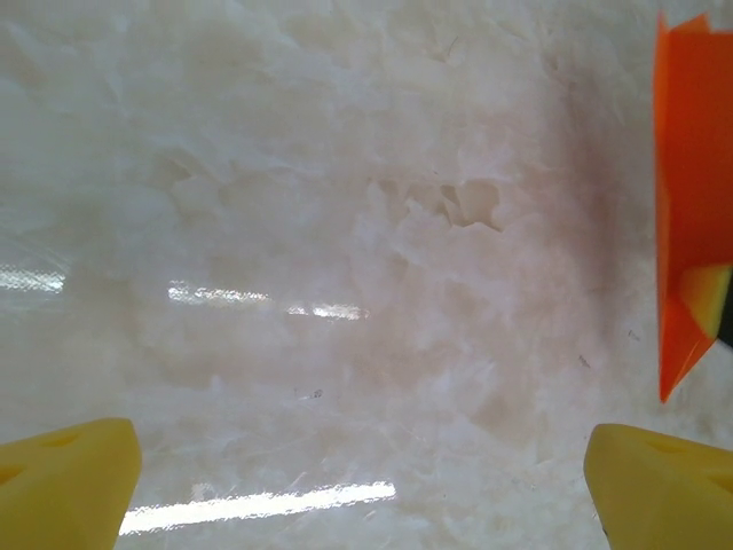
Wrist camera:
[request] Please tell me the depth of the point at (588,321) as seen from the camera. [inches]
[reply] 11.2
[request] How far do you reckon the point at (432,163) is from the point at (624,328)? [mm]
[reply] 184
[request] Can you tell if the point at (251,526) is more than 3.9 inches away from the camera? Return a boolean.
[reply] true
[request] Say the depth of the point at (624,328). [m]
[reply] 0.302
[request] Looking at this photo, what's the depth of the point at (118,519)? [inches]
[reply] 3.4
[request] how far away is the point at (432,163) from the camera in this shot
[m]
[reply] 0.229
